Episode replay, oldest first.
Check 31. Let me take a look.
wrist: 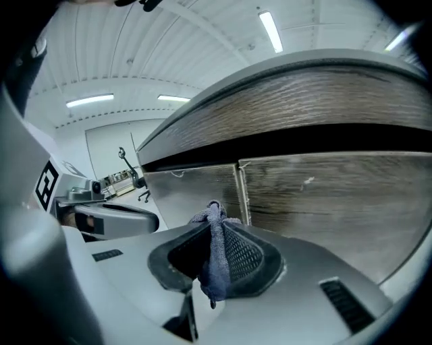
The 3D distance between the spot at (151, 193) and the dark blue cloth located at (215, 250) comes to 35.8 centimetres.
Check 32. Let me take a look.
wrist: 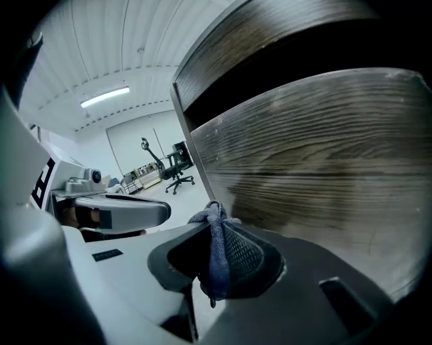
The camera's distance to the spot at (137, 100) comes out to 242.8 centimetres.
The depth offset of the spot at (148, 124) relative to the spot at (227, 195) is 306.6 centimetres.
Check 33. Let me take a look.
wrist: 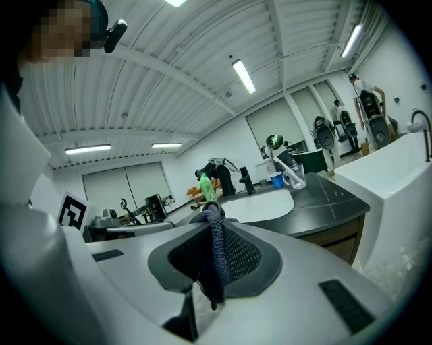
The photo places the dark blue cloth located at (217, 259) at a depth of 8.9 centimetres.
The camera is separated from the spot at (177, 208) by 446.1 centimetres.
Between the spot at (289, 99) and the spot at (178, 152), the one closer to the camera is the spot at (289, 99).
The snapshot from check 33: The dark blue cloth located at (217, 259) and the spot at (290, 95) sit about 429.4 centimetres from each other.
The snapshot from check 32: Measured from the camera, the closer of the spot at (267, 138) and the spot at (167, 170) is the spot at (267, 138).
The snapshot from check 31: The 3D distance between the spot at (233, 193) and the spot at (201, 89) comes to 421.2 centimetres.
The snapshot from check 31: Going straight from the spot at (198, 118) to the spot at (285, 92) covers 10.0 centimetres.
